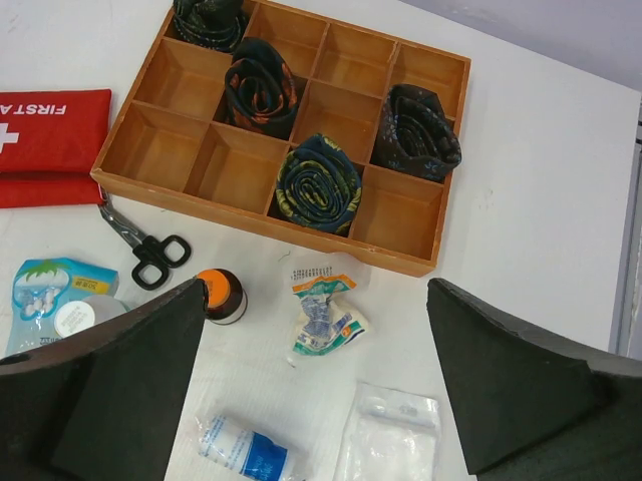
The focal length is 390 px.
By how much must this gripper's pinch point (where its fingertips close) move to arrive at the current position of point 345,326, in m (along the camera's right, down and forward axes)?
(0.025, 0.064, 0.226)

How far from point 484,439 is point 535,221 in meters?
0.418

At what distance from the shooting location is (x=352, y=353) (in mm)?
392

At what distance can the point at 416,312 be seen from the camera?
0.410 m

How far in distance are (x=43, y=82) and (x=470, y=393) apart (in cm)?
53.8

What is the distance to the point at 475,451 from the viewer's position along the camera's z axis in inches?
4.15

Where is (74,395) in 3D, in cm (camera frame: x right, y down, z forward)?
(-4.4, 2.8, 7.0)

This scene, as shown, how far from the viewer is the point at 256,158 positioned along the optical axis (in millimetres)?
437

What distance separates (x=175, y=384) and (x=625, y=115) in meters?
0.632

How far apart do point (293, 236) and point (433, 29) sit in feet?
1.163

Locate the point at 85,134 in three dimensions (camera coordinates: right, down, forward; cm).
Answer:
(-24.6, -11.2, 40.6)

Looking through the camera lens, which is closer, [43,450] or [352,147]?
[43,450]

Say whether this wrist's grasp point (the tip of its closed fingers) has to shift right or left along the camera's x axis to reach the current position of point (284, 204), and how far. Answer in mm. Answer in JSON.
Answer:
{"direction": "left", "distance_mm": 33}

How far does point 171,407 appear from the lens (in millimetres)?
115

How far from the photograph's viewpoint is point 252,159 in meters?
0.436

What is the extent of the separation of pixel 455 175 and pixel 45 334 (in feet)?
1.491

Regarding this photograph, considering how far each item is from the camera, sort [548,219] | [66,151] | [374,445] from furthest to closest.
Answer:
1. [548,219]
2. [66,151]
3. [374,445]

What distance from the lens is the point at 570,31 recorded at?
0.500m

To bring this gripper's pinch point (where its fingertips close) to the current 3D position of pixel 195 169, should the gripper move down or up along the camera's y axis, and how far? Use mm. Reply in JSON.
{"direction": "up", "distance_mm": 91}

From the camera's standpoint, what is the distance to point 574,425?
65 mm

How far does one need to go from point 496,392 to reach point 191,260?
356mm

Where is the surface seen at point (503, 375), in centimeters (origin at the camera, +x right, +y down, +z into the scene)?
(4.2, 3.1, 9.0)

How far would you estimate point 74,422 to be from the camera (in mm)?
70

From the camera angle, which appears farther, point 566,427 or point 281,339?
point 281,339

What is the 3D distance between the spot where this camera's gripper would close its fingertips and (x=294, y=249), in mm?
268

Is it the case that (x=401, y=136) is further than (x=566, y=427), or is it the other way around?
(x=401, y=136)

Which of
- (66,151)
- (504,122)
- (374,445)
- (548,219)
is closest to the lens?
(374,445)
